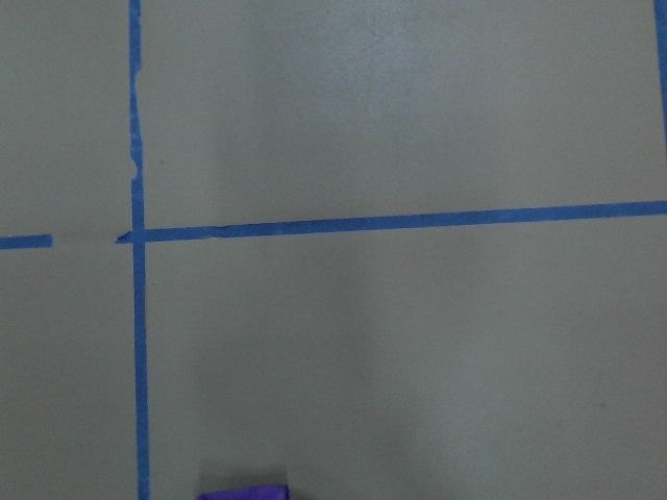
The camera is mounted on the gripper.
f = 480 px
Along the camera's viewing axis, point column 590, row 298 is 13.6 inches out.
Relative to the camera, point column 498, row 330 sits at a depth of 13.8 inches.
The z-distance from the camera to point column 388, row 285 is 14.1 inches.
The estimated distance from point column 498, row 330 to point column 422, row 171 is 5.1 inches.
